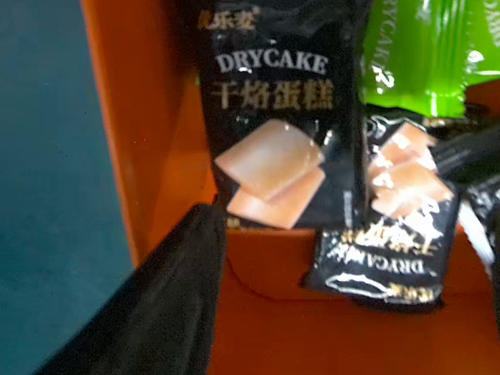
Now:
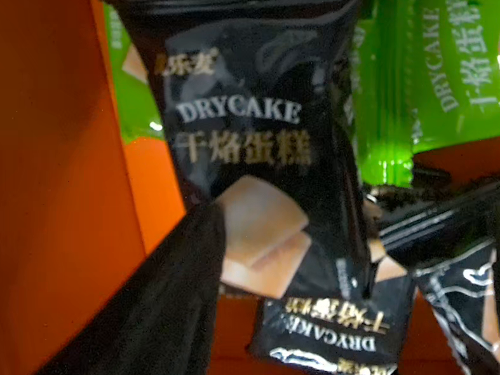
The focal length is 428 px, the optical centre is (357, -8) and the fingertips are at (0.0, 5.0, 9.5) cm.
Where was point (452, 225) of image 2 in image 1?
[494, 149]
